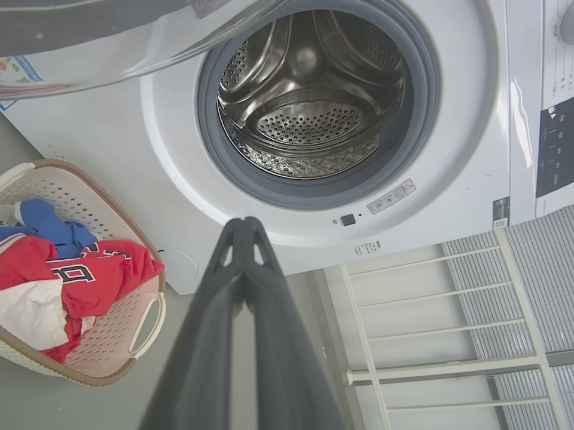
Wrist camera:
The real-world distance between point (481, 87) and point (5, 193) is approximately 64.5 centimetres.
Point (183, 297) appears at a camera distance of 77.0 centimetres.
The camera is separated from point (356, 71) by 70.9 centimetres.
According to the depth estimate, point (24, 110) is 42.0 centimetres from the camera.
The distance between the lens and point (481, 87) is 39.3 centimetres.
